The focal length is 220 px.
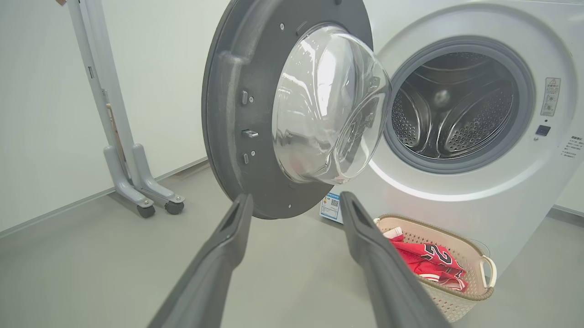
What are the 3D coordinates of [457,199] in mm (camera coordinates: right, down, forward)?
(450, 70, 598)

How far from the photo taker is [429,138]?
62.2 cm

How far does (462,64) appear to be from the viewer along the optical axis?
1.675 feet

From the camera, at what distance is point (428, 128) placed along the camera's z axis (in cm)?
61.7

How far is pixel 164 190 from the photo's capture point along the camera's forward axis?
712mm

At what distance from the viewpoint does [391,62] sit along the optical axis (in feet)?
1.878

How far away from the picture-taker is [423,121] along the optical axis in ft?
2.022

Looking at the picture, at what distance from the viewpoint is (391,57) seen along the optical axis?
22.37 inches

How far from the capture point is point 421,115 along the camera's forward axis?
0.614 metres

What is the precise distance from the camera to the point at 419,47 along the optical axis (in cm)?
53.5
